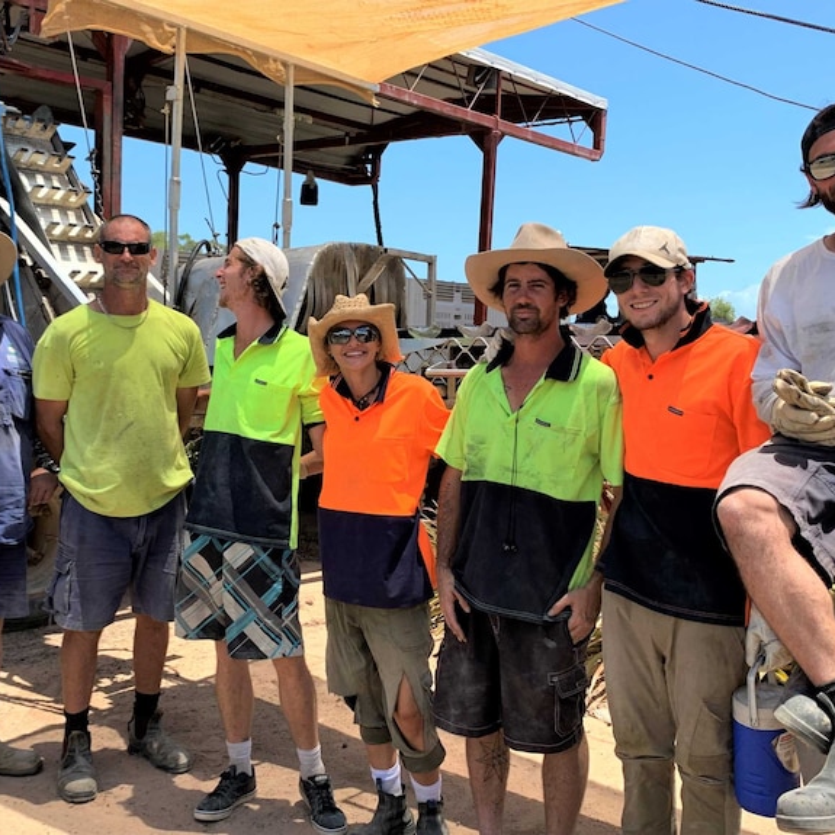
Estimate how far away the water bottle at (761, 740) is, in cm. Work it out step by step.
Edges: (751, 665), (774, 817)
Real span ≈ 36.9 cm
Apparent span = sqrt((774 - 751)^2 + (817 - 665)^2) = 154 px
Focal length ≈ 940 px
Depth = focal length * real span / apparent span = 940 * 36.9 / 154 = 225.2 cm
